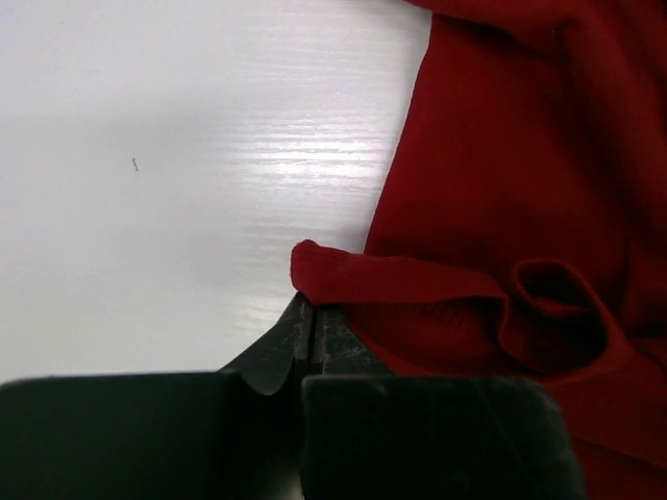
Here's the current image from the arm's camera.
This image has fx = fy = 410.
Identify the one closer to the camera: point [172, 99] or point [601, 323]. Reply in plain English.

Of point [172, 99] and point [601, 323], the shallower in depth is point [601, 323].

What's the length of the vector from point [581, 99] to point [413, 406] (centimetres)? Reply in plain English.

Point [581, 99] and point [413, 406] are 15.2 cm apart.

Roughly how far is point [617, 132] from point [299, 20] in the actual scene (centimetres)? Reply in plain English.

The direct distance between point [617, 132] and point [299, 20] works out to 12.8 cm.

